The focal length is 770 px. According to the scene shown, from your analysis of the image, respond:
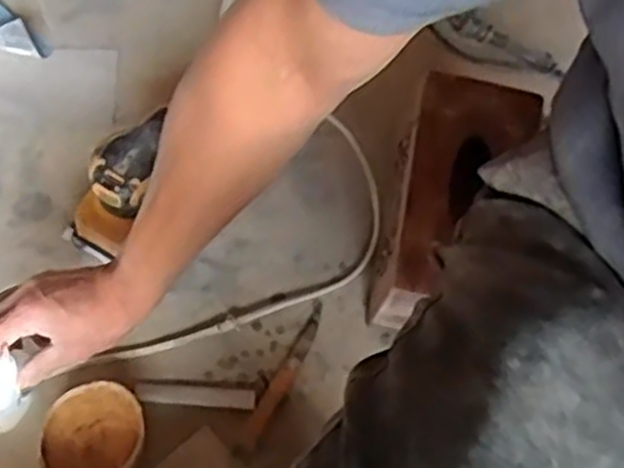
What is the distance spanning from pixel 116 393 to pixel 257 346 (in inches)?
5.86

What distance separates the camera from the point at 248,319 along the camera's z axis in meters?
0.757

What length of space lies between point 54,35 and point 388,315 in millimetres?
521

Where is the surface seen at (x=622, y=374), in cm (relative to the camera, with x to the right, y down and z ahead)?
(12.3, 5.9, 33.2)

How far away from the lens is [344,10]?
0.365 m

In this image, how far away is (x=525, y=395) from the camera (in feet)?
0.984

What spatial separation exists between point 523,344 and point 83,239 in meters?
0.538

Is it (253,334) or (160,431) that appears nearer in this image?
(160,431)

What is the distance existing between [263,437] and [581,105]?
1.361 feet

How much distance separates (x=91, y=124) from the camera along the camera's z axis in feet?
2.869

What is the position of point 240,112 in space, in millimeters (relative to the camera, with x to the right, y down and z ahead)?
(-44, -68, 457)

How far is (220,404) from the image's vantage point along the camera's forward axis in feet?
2.314

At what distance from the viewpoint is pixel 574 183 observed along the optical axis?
0.397m

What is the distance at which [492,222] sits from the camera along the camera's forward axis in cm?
42.5

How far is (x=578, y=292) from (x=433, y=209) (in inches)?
15.90

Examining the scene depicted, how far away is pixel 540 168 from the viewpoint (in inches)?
16.45

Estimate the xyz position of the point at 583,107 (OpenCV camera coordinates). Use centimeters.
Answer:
(12.5, -5.7, 40.6)

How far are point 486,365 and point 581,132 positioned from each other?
5.79 inches

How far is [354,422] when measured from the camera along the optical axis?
285 millimetres
